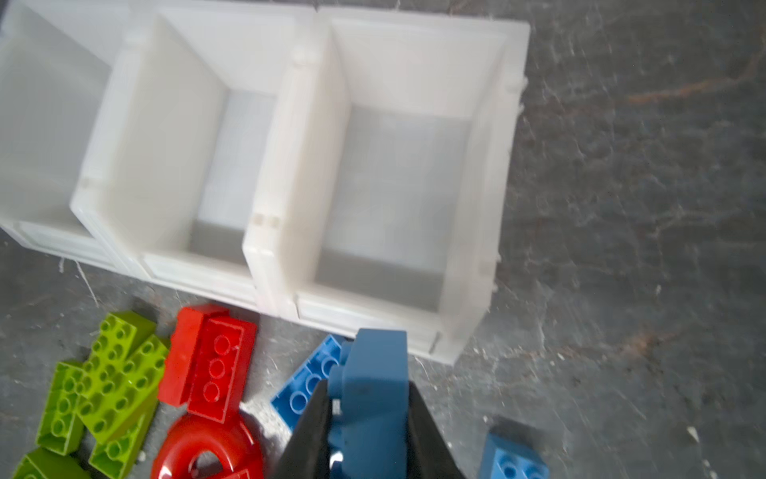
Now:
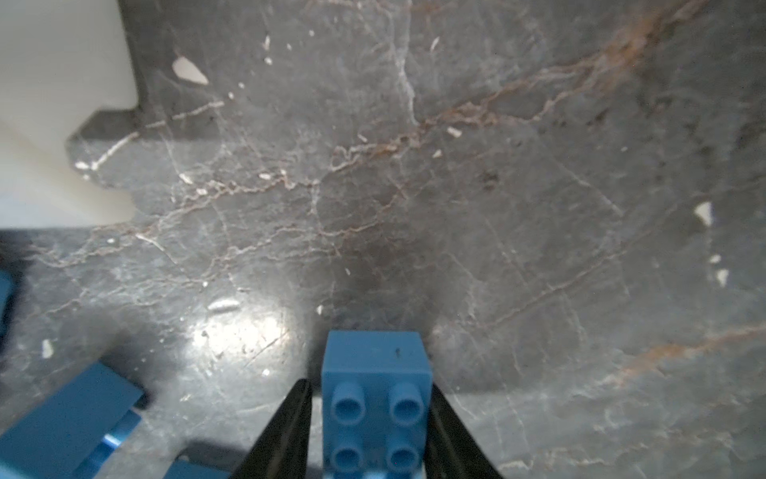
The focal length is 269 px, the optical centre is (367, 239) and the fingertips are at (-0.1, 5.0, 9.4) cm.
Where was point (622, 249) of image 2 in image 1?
[648, 439]
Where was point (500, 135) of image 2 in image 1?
[582, 364]
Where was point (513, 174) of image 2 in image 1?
[588, 382]
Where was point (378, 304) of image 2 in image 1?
[515, 426]
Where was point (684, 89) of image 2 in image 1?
[669, 369]
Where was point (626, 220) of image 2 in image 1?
[649, 423]
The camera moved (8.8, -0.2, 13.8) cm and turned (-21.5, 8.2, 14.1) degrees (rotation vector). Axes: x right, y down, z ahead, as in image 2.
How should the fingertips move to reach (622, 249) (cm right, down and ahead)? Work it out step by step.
Same point in image 1: (648, 439)
Lens distortion: small, but non-square pixels can throw off triangulation
Estimated depth ≈ 8.8 cm
Right of the camera = (x - centre x) × depth / focal length = (622 - 367) × 8.8 / 269 = 8.3 cm
Down from the camera = (y - centre y) × depth / focal length = (249 - 239) × 8.8 / 269 = 0.3 cm
From the fingertips = (right, down, depth) - fingertips = (8.3, 0.3, 8.8) - (-0.1, 5.0, 9.4) = (8.4, -4.7, -0.6) cm
Is that point where the fingertips would close? no
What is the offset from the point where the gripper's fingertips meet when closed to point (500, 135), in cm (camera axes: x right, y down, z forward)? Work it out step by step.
Same point in image 1: (582, 364)
Lens distortion: small, but non-square pixels can throw off triangulation
Estimated depth ≈ 7.8 cm
Right of the camera ≈ 3.9 cm
Down from the camera ≈ -2.8 cm
From the fingertips = (right, down, depth) - fingertips = (3.9, -2.8, 7.8) - (-0.1, 5.0, 9.4) = (4.0, -7.8, -1.6) cm
Is that point where the fingertips would close? no
